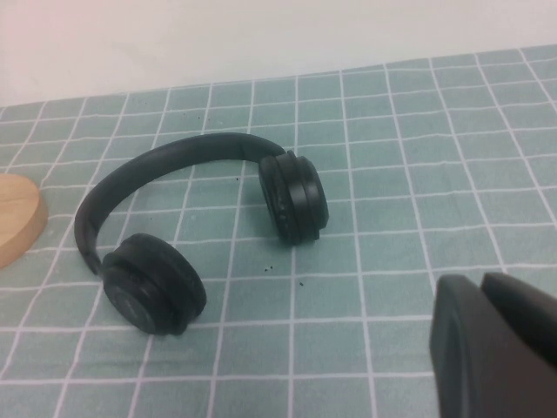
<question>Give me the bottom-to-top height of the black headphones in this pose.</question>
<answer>I'd say 2.6 inches.</answer>
